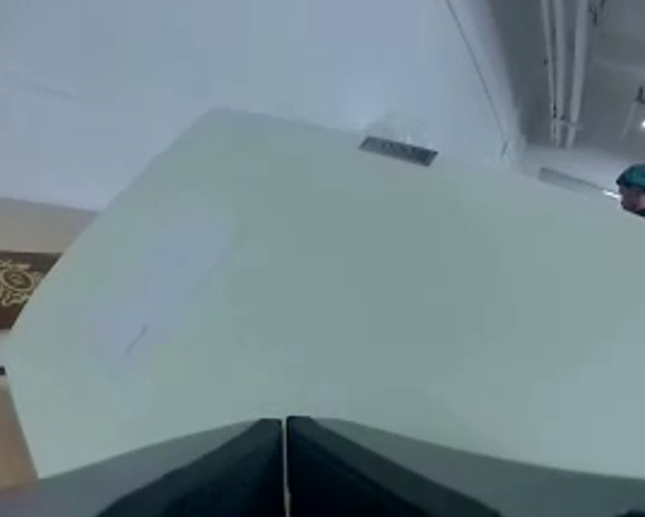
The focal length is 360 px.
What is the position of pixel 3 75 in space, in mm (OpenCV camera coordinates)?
(-595, -343, 482)

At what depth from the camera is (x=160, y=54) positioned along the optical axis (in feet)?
2.35

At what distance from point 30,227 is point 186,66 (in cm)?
53.6

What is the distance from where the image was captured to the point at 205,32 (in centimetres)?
77.9

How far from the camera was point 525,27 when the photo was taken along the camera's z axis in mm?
2854

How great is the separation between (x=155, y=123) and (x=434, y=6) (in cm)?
154.1

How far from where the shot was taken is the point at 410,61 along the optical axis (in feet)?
5.12

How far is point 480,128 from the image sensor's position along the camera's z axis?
8.923 feet

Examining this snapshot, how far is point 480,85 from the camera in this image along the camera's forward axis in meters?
2.39

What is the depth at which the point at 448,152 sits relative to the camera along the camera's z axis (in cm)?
235.3

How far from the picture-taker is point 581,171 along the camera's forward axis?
4226 mm

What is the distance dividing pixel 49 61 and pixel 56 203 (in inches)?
12.06

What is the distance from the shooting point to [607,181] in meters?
4.05

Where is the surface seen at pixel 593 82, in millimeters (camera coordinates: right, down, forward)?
(3573, -2190, 3921)

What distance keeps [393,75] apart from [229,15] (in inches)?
35.69

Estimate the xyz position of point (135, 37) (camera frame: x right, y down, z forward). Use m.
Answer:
(-0.404, -0.492, 0.655)

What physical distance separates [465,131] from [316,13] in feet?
5.88

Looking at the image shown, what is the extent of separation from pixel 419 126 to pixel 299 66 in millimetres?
539
